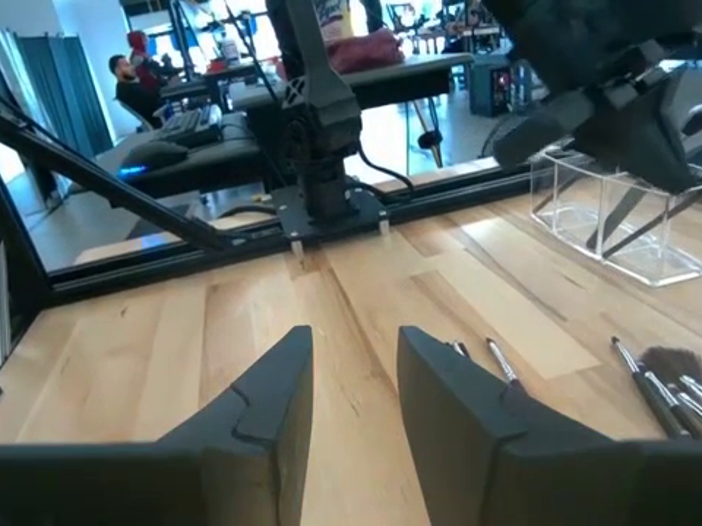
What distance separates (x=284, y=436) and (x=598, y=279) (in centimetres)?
41.4

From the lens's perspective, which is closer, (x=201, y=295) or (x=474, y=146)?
(x=201, y=295)

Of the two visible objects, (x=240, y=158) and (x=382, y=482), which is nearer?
(x=382, y=482)

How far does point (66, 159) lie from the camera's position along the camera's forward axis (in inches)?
18.55

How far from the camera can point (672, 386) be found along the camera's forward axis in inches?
11.60

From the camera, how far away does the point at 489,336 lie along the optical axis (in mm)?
367

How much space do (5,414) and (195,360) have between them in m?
0.155

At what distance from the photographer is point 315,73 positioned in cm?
50.0

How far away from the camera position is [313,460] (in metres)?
0.281

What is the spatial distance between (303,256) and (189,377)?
21.4 centimetres

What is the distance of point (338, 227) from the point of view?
1.816ft

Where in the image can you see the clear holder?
[626,215]

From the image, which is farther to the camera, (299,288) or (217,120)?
(217,120)

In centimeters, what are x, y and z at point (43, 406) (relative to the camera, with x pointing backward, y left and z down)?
(-35.8, 24.6, 11.5)

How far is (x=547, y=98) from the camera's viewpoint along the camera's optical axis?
12.23 inches

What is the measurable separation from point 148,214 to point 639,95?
45.8 centimetres

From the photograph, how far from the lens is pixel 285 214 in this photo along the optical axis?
1.957ft

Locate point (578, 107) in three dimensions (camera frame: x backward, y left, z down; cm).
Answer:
(-28.9, -13.3, -9.1)
